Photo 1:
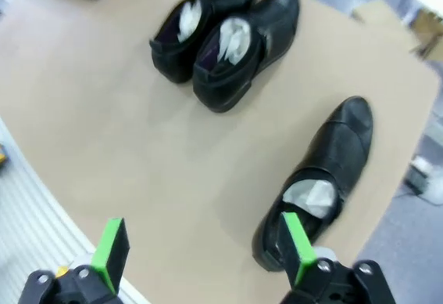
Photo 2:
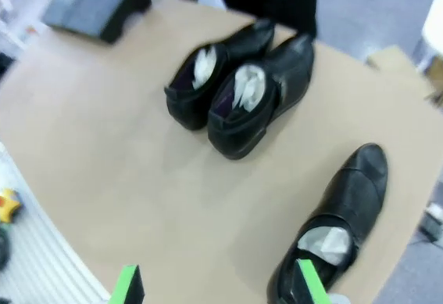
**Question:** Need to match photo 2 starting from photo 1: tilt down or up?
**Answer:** Up

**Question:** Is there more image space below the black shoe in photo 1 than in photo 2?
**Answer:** Yes

